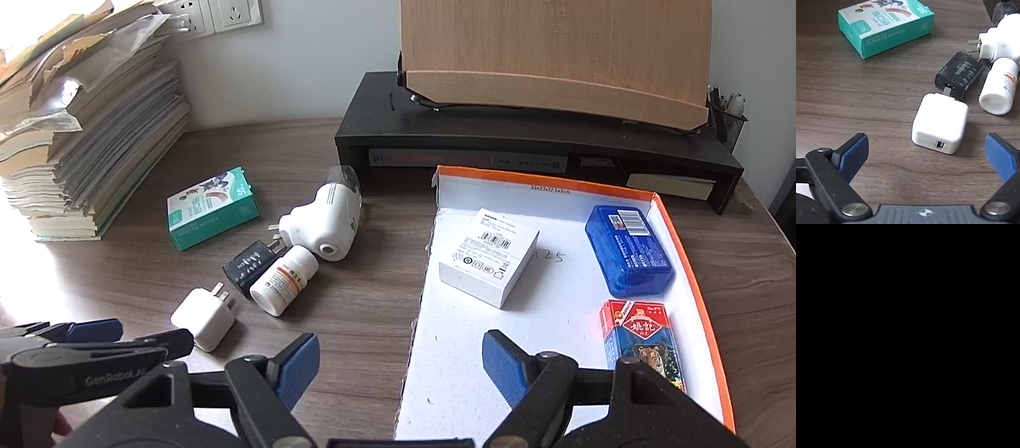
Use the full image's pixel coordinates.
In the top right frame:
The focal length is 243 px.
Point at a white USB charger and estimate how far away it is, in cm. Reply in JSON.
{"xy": [939, 127], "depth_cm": 19.0}
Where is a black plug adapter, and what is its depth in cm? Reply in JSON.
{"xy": [960, 74], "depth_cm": 24.1}
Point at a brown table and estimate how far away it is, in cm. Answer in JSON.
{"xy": [798, 94], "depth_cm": 22.9}
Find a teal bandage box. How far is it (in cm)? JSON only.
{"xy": [886, 24], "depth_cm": 26.7}
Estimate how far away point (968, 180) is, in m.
0.189
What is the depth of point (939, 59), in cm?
28.3
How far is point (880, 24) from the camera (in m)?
0.266
